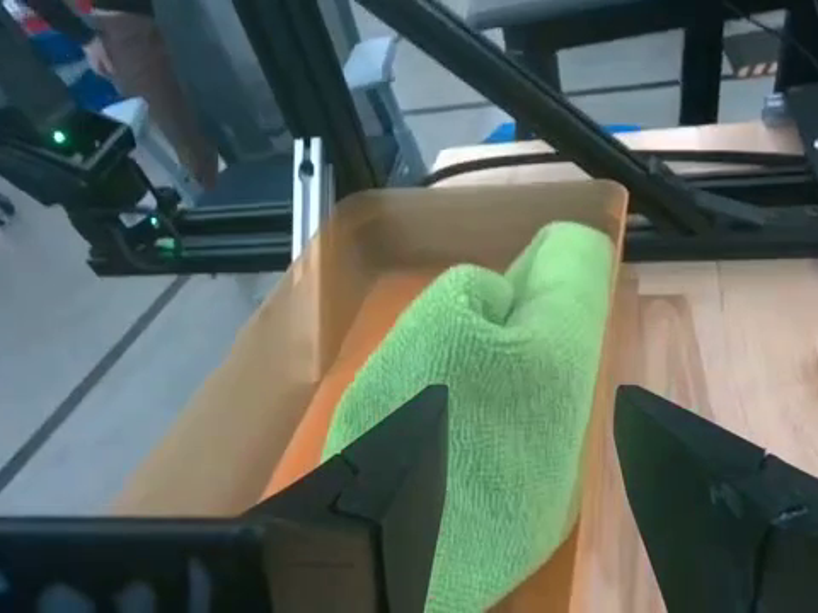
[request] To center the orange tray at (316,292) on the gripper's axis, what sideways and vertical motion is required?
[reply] Move the gripper 4.4 inches to the left and 2.1 inches down.
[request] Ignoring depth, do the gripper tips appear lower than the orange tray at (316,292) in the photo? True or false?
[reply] True.
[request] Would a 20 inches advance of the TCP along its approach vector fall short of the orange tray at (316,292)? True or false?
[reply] false
